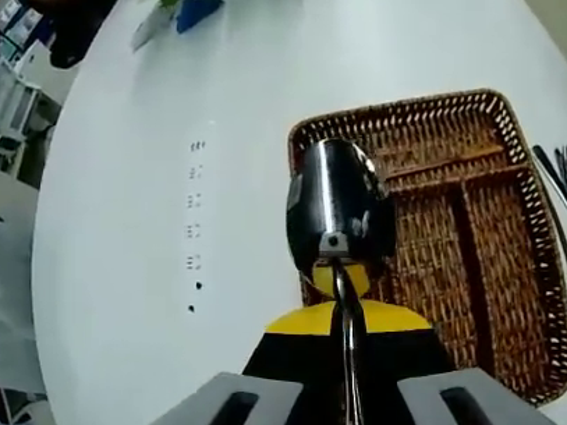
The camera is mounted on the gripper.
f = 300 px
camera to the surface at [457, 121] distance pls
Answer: around 29.3 cm
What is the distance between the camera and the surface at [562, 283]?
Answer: around 17.7 cm
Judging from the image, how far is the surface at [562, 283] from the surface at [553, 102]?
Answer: around 25.8 cm
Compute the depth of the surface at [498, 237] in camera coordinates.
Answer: around 25.1 cm
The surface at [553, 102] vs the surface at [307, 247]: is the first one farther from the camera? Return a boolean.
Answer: true
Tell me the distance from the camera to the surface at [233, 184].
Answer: around 38.0 cm
